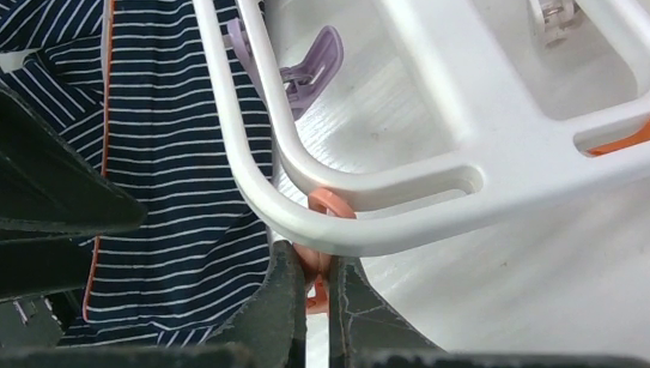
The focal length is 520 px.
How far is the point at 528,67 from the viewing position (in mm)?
241

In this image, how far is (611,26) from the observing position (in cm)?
14.6

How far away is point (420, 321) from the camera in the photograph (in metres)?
0.240

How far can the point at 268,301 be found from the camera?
0.097 m

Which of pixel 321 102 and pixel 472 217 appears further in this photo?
pixel 321 102

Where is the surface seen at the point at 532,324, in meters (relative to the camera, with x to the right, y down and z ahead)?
(0.092, 0.062, 0.229)

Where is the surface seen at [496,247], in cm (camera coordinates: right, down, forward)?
(7.8, 2.9, 23.6)

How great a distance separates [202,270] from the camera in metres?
0.257

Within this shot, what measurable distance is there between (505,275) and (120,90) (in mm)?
220

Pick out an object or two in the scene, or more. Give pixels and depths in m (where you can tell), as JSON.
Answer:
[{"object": "hanger", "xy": [550, 172]}, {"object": "pink clip", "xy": [308, 259], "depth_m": 0.124}, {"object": "purple clip", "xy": [310, 65]}]

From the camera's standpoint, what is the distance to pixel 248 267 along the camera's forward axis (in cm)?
25.4

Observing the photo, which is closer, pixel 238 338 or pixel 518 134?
pixel 238 338

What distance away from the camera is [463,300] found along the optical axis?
0.237 metres

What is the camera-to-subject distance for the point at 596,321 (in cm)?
22.3

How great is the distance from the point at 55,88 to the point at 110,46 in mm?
44

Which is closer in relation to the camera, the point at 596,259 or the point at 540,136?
the point at 540,136

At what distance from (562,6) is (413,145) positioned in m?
0.089

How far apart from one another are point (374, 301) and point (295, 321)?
1.7cm
